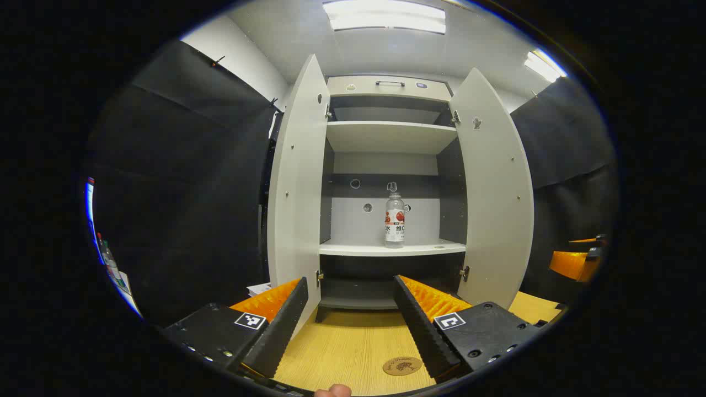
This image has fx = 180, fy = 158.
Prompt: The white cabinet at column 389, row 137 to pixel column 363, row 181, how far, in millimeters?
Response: About 244 millimeters

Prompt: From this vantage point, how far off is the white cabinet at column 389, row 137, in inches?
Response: About 23.7 inches

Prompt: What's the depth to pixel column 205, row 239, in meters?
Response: About 0.605 meters

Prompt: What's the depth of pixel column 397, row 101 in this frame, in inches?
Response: About 22.2 inches

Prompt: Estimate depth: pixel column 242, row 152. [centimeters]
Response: About 86.6 centimeters

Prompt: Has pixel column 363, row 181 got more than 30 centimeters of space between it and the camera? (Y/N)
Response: Y

